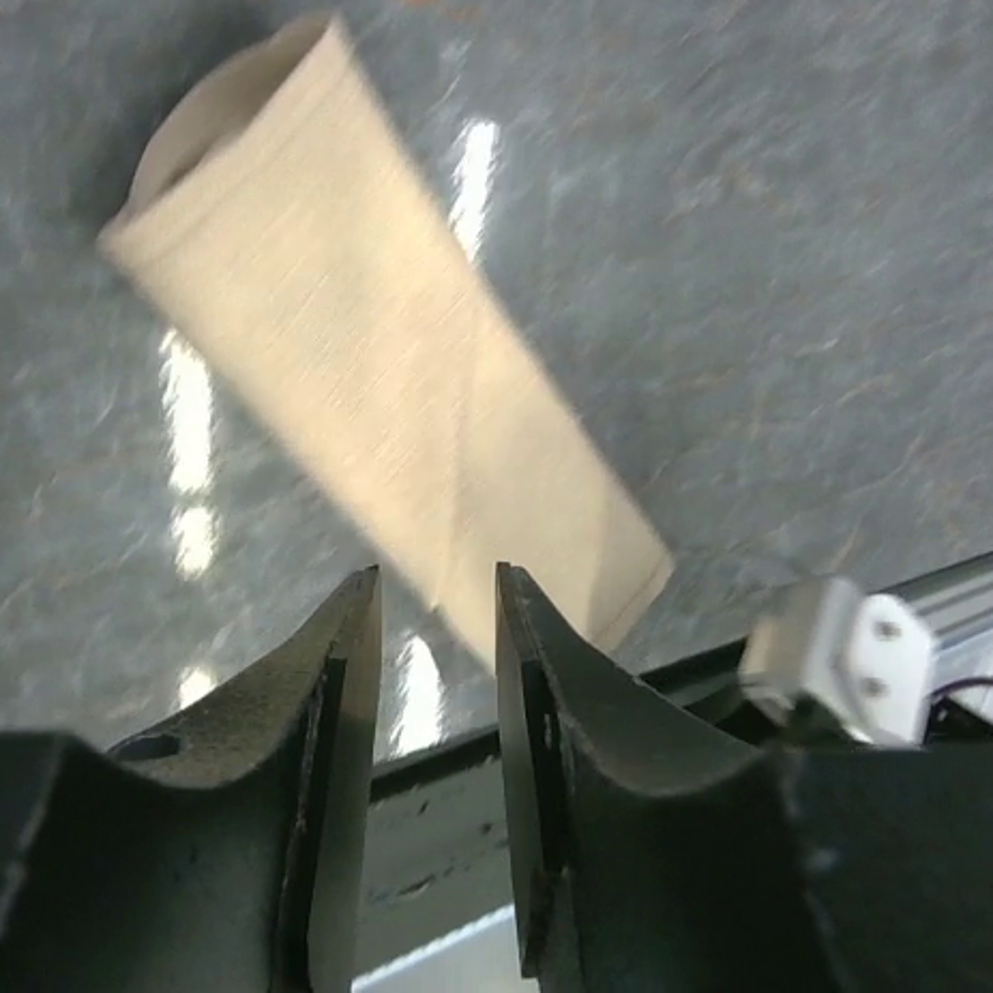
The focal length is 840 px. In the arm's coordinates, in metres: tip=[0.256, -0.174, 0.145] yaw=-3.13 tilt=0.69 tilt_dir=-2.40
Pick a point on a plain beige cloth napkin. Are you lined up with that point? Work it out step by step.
Plain beige cloth napkin: pixel (284, 230)
Spot straight below the gripper: (200, 378)
Error right in the picture ≈ 0.021 m
Error up in the picture ≈ 0.046 m
Picture right, in the arm's axes = (cos(yaw), sin(yaw)) = (cos(-3.13), sin(-3.13)) = (-1.000, -0.012)
Picture up, in the arm's axes = (-sin(yaw), cos(yaw)) = (0.012, -1.000)
Move = error right × picture right + error up × picture up = 0.021 × (-1.000, -0.012) + 0.046 × (0.012, -1.000) = (-0.020, -0.046) m
Target = tip + move = (0.256, -0.174) + (-0.020, -0.046) = (0.236, -0.220) m
Distance to move = √((-0.020)² + (-0.046)²) = 0.050 m
Lined up (within 0.02 m)? 0.050 ≥ 0.02, so no
